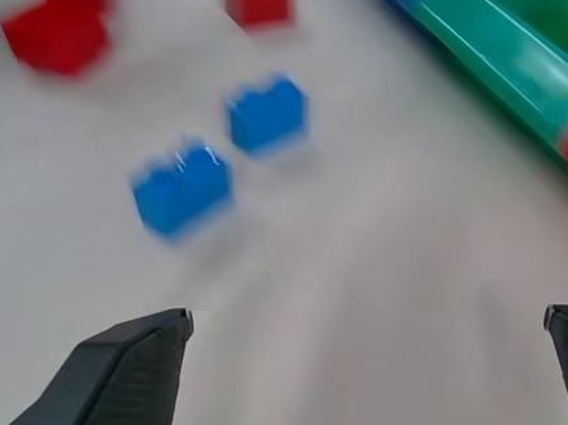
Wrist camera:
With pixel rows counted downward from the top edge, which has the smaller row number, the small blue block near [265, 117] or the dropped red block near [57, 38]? the dropped red block
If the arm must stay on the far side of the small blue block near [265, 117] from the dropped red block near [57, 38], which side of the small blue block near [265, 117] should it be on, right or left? right
